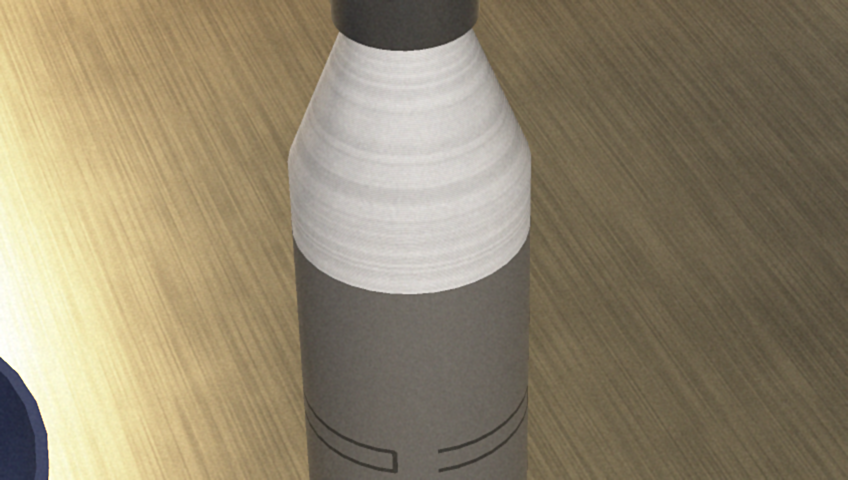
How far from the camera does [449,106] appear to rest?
1.443 ft

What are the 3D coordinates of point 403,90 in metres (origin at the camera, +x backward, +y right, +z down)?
(-0.437, -0.004, -0.030)

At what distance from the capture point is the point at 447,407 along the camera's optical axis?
47.5 cm

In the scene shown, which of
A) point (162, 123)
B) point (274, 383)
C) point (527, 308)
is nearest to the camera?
point (527, 308)

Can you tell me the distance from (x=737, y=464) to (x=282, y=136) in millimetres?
190

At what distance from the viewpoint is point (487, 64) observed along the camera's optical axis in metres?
0.45

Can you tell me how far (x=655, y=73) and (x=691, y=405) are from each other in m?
0.16

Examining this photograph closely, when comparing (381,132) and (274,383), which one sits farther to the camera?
(274,383)

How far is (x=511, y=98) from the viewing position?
683 mm

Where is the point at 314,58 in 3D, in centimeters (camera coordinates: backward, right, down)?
(-70.3, -3.5, -5.8)

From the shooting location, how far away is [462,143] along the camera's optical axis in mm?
443

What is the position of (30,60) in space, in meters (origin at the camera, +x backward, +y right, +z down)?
(-0.706, -0.126, -0.057)

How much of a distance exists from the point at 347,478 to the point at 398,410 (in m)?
0.03

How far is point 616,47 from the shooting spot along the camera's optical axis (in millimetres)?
705

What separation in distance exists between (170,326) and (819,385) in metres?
0.17

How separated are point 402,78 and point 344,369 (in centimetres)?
7.2

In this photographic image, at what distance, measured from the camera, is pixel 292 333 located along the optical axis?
0.60 meters

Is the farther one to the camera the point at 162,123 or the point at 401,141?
the point at 162,123

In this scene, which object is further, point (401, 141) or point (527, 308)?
point (527, 308)

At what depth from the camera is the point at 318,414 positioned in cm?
49.1

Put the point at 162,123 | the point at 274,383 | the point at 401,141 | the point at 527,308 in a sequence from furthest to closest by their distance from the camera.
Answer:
1. the point at 162,123
2. the point at 274,383
3. the point at 527,308
4. the point at 401,141

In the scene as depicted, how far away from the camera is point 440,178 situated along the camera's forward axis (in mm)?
443

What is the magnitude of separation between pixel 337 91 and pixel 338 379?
0.07 m
